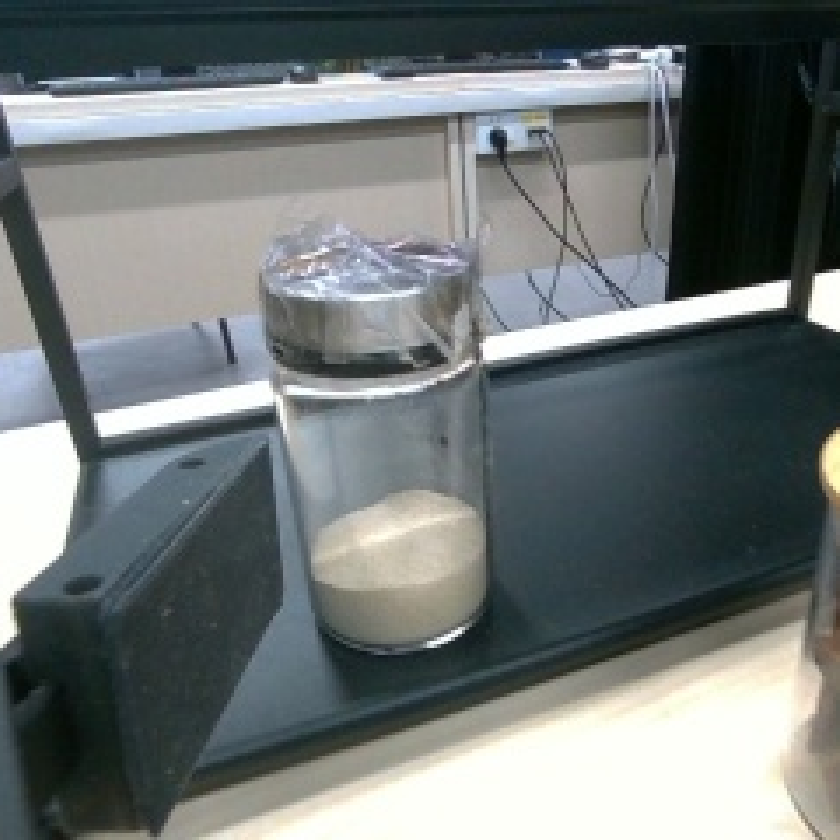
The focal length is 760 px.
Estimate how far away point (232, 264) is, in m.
1.499
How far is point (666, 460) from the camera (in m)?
0.315
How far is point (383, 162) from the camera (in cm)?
154.4
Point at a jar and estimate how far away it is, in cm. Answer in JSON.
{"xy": [369, 302], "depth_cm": 17.1}
